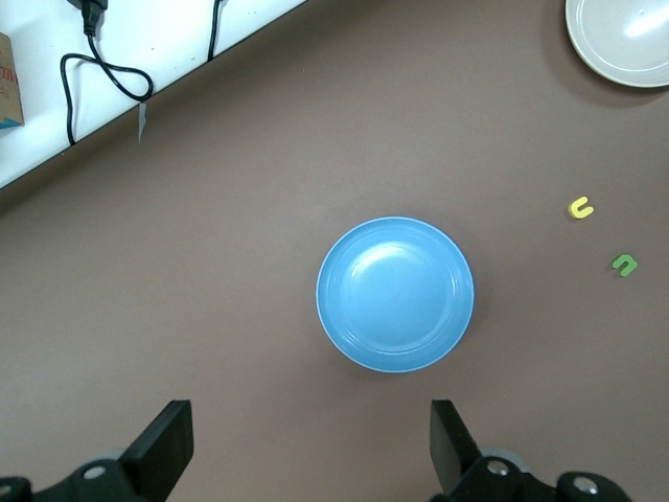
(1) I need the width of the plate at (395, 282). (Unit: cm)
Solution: Roughly 19.9 cm.
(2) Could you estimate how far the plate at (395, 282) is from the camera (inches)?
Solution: 20.9 in or so.
